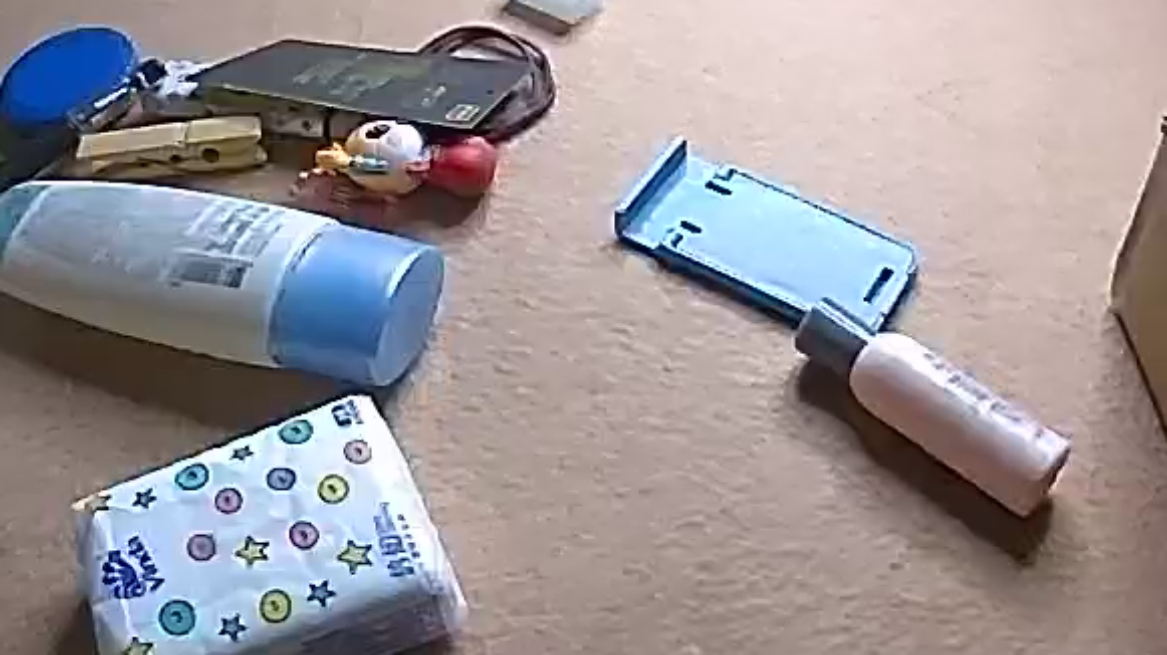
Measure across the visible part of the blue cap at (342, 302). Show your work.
Real size: about 3.8 cm
Opposite edges: (279, 285), (431, 326)
Size in the image = sqrt((431 - 279)^2 + (326 - 285)^2) = 157 px
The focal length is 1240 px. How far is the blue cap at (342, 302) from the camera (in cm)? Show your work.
Depth = focal length * real size / size in the image = 1240 * 3.8 / 157 = 30.0 cm
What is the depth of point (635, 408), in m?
0.298
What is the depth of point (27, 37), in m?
0.438
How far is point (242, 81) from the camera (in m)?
0.375
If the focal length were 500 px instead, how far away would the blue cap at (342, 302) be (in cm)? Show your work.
Depth = focal length * real size / size in the image = 500 * 3.8 / 157 = 12.1 cm
